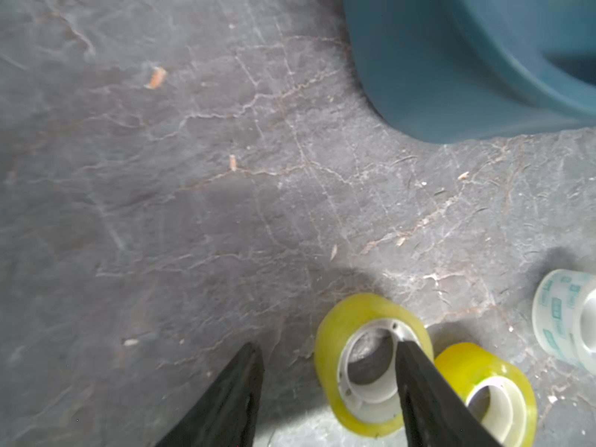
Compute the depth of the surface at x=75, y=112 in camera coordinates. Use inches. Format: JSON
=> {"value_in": 3.8}
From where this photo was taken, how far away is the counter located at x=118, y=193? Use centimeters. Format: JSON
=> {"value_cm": 9.7}
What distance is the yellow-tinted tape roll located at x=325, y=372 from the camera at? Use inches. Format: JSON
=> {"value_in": 3.8}
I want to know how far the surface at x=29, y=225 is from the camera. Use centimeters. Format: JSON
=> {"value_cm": 9.3}
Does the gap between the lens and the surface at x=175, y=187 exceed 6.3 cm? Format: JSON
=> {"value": true}
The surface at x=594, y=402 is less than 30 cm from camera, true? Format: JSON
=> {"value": true}
